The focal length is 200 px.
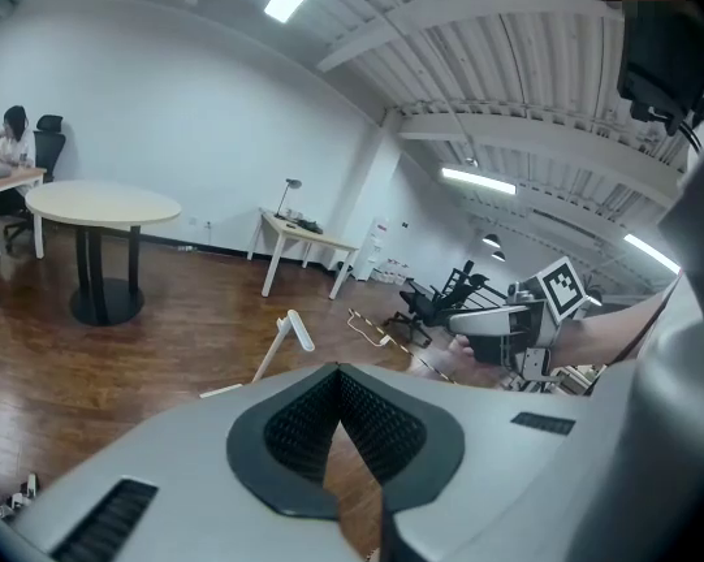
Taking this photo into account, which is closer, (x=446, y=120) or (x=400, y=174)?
(x=446, y=120)

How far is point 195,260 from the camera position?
1.839 meters

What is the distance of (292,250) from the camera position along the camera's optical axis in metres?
2.959

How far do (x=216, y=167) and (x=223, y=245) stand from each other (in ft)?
3.258

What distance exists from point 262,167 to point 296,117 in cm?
79.4

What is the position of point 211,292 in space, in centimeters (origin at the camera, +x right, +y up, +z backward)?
(-128.6, -12.8, -156.5)

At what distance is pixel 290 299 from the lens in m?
2.120

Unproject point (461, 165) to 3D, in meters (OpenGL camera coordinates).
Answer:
(2.438, 2.449, -3.584)

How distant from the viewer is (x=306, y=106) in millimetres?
1923

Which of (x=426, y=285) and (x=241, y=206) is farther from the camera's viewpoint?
(x=426, y=285)

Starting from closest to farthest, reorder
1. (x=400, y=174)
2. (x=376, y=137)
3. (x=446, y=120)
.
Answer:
(x=446, y=120) < (x=376, y=137) < (x=400, y=174)

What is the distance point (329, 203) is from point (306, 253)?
893 mm

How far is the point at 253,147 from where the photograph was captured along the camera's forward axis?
1857 mm

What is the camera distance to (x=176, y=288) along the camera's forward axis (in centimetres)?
134.9

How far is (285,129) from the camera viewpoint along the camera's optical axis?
6.425 ft

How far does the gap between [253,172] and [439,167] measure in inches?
165.97

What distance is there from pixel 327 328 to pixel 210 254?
68.68 inches

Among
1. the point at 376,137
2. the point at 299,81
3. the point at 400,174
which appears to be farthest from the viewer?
the point at 400,174

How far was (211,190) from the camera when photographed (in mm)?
1818

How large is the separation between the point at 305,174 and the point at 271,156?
54.8cm

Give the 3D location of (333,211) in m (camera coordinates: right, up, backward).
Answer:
(-0.294, 1.145, -3.081)

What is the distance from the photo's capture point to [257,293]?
6.310 feet

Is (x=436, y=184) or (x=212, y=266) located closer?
(x=212, y=266)
